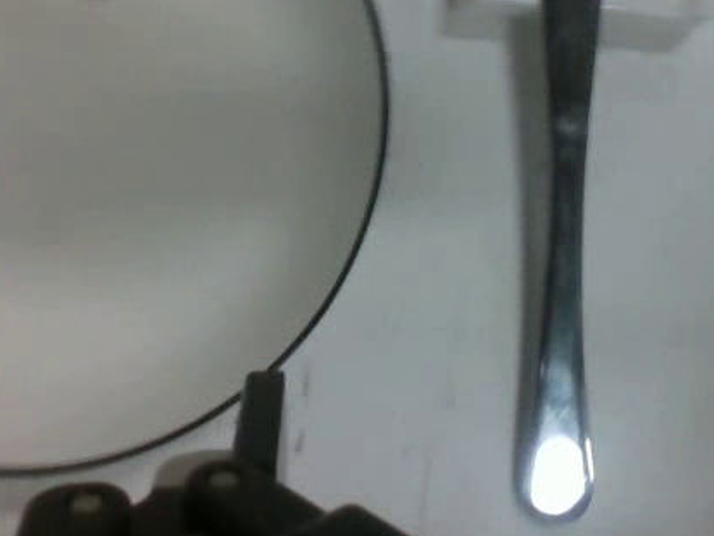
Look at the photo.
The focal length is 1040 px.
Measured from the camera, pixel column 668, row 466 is 0.32 meters away.
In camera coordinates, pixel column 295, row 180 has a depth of 0.30 meters.
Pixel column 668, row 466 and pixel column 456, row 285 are 0.08 meters apart.
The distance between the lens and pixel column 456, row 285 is 0.31 meters.
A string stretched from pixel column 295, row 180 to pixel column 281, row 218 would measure 0.01 meters.
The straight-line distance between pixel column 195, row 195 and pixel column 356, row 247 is 0.05 meters.
